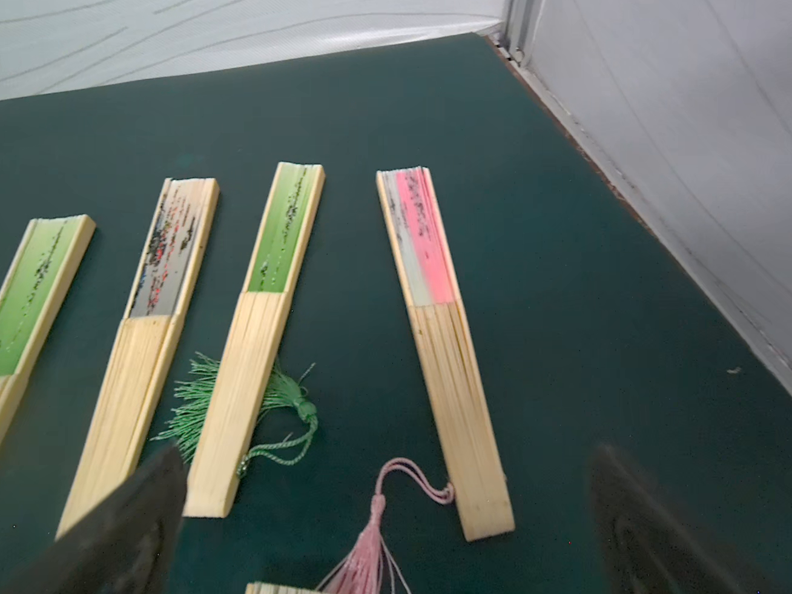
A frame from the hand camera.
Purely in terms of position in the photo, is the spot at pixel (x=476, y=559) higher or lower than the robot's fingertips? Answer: lower
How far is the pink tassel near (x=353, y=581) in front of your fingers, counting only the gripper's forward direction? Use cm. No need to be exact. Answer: 3 centimetres
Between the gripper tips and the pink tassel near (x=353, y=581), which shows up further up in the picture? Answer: the gripper tips
